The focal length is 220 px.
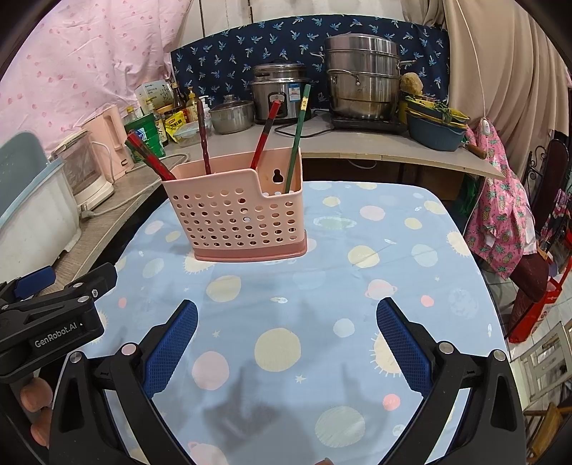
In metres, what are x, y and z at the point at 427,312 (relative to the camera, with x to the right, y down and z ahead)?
(0.178, 0.092, 0.232)

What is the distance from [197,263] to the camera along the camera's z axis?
0.341 meters

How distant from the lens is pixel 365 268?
298 mm

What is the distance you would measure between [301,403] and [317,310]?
115 mm

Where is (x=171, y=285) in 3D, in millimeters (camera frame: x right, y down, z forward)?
(-181, 70, 309)

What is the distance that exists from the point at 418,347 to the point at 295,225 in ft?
0.802

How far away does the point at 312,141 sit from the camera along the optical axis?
0.619 m

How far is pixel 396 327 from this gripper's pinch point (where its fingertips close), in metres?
0.065

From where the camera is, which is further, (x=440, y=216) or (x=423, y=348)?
(x=440, y=216)

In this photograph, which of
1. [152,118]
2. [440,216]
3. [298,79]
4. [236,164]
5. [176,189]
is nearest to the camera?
[176,189]

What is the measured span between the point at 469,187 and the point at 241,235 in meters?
0.857

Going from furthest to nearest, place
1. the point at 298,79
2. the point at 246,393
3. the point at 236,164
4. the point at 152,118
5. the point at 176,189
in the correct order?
the point at 298,79 > the point at 152,118 > the point at 236,164 > the point at 176,189 > the point at 246,393

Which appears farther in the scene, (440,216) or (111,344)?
(440,216)

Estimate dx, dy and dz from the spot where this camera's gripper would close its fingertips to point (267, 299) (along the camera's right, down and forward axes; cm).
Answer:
(-2.6, 3.9, 15.0)

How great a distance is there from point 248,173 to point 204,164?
103 mm

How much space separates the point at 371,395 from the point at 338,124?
2.498ft

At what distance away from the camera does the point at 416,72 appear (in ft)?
2.221

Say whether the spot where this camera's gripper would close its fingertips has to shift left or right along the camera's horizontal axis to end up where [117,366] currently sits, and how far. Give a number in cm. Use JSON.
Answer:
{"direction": "left", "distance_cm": 6.2}

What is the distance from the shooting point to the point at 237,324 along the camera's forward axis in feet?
0.838

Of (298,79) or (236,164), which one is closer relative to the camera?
(236,164)

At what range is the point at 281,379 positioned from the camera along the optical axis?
0.202 meters

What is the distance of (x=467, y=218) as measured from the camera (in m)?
0.684

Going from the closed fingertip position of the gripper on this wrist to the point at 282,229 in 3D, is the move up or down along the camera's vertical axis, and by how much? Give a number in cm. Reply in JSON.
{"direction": "up", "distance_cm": 5.2}

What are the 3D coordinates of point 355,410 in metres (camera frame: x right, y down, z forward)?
(0.069, 0.170, 0.166)

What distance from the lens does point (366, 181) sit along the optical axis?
26.91 inches

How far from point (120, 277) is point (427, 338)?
452 millimetres

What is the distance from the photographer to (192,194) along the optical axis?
0.262m
